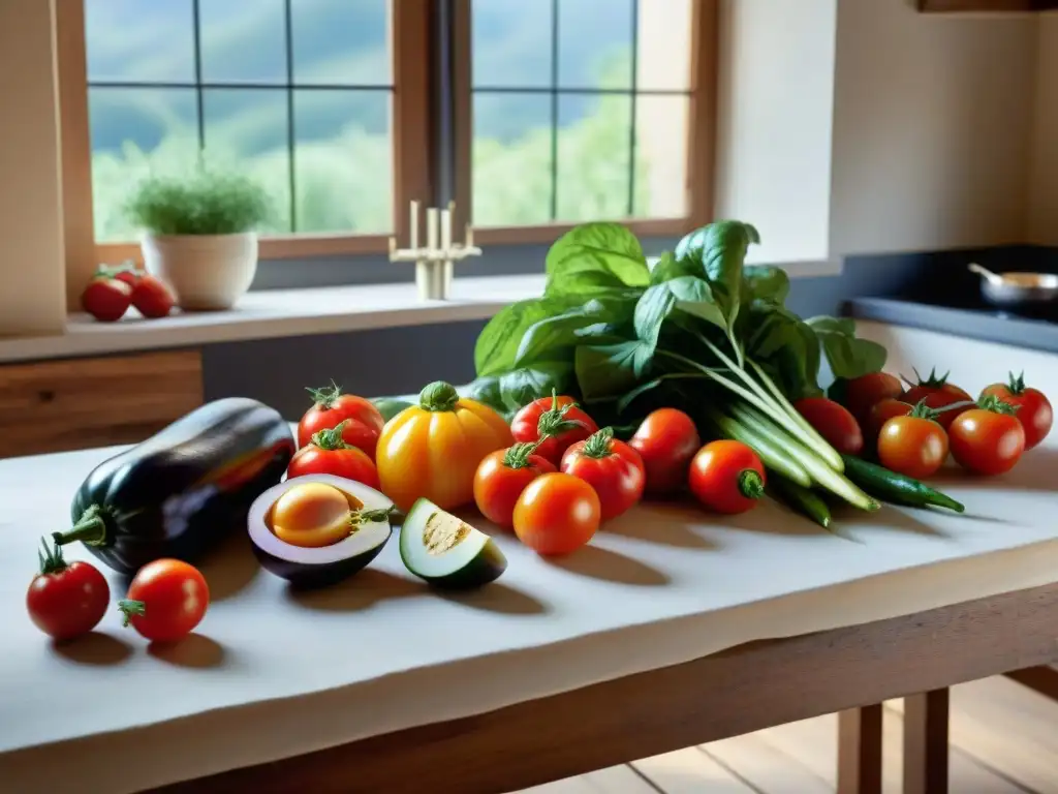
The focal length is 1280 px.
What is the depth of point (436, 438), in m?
1.280
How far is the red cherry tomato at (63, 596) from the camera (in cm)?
96.5
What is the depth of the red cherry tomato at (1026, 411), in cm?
151.4
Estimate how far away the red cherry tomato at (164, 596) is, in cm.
96.2
